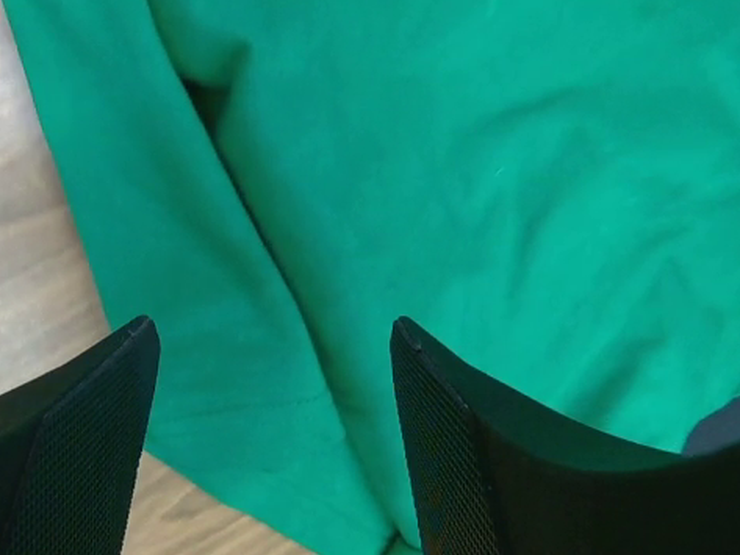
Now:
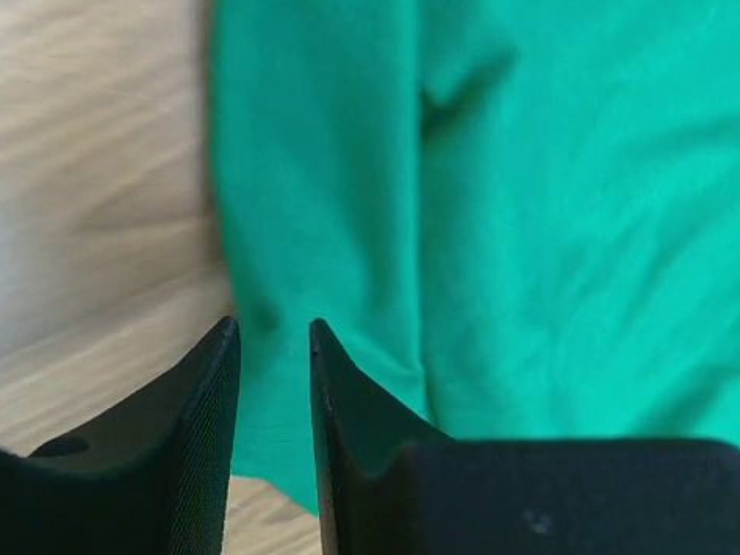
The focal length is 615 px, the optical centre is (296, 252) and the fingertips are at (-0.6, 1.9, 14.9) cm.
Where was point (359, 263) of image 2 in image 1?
[202, 250]
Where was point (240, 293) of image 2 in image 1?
[98, 278]
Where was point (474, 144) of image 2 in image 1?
[257, 123]
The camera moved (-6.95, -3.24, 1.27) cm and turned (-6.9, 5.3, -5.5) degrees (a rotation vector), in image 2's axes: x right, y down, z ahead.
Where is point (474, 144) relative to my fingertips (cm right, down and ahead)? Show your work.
In image 1: (257, 123)
Lens distortion: small
Corrected for the turn = (257, 123) rotated by (6.9, -5.3, 5.5) degrees = (214, 36)
Disparity in x = 214 − 474 = -260 px
Pixels from centre = 214 − 296 = -82 px
Depth = (focal length × move right − pixels from centre × move ahead) / disparity = (615 × (-6.95) − (-82) × 1.27) / (-260) = (-4274.25 − (-104.14)) / (-260) = -4170.11 / (-260) = 16.0 cm
Right of the camera = (x − centre x) × depth / focal length = (474 − 296) × 16.0 / 615 = 4.6 cm
Down from the camera = (y − centre y) × depth / focal length = (144 − 252) × 16.0 / 615 = -2.8 cm
Offset = (right, down, depth) − fingertips = (4.6, -2.8, 16.0) − (-0.6, 1.9, 14.9) = (5.2, -4.7, 1.1) cm
Between the fingers? no
